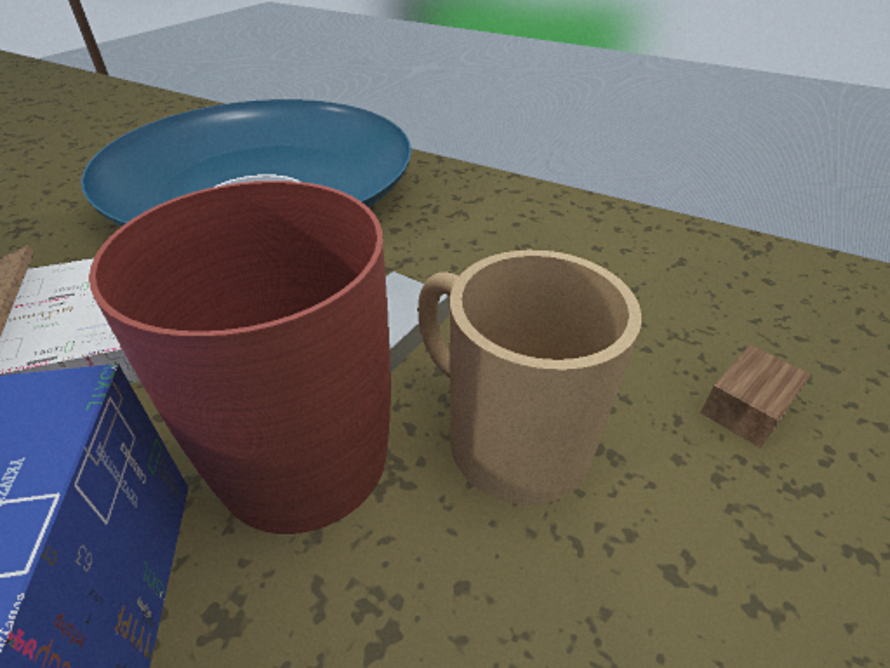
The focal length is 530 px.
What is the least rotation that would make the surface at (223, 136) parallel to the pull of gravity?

63°

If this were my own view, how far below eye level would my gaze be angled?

42°

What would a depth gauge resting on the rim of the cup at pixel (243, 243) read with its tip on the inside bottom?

112 millimetres

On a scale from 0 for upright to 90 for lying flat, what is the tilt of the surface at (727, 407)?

0°

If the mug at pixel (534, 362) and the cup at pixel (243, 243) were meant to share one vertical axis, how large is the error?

105 millimetres

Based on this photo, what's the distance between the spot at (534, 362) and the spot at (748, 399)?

137 millimetres

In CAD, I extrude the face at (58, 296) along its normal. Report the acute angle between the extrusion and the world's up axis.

0°

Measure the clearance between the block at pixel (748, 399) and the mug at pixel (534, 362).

61 millimetres

